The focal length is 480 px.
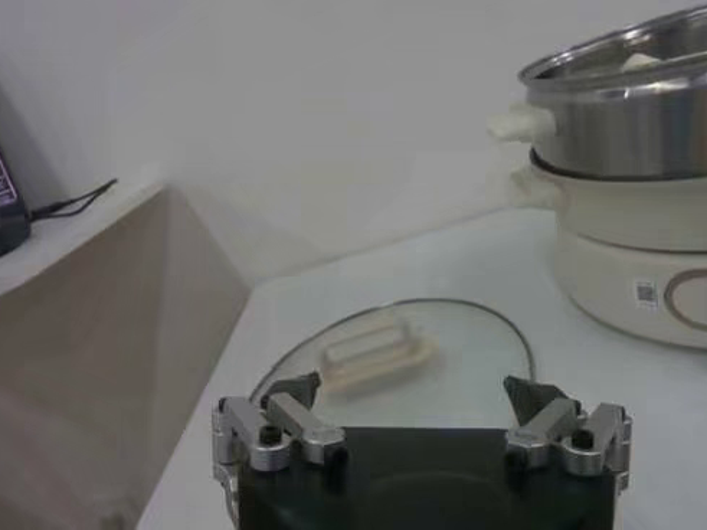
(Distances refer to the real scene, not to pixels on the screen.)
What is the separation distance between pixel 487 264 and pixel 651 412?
0.284 meters

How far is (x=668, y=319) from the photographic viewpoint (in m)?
0.333

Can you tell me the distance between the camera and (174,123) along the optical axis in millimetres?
700

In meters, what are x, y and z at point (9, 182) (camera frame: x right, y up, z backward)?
(-0.472, 0.114, -0.691)

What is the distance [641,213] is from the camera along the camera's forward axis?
31.1 centimetres

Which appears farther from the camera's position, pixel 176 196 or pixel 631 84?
pixel 176 196

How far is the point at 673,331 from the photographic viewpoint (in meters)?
0.336

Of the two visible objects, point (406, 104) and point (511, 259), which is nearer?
point (511, 259)

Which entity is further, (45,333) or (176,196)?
(45,333)

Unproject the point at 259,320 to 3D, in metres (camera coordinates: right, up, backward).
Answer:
(-0.125, -0.075, -0.654)

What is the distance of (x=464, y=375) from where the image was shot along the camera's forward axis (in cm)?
41.2

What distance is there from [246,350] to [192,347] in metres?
0.308

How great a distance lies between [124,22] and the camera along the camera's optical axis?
0.652m

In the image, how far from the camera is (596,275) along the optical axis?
37.6 centimetres

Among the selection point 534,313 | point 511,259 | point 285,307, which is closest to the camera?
point 534,313

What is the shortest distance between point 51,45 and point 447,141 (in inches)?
21.86

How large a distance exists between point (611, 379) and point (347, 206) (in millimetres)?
466

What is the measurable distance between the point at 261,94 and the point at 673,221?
0.548 meters

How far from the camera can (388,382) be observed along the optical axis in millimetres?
426

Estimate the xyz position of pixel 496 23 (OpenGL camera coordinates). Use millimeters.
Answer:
(188, 317, -607)

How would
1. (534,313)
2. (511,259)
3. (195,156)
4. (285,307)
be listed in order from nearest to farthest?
(534,313), (511,259), (285,307), (195,156)

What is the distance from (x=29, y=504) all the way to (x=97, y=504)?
0.140 meters

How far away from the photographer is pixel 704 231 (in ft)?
0.943
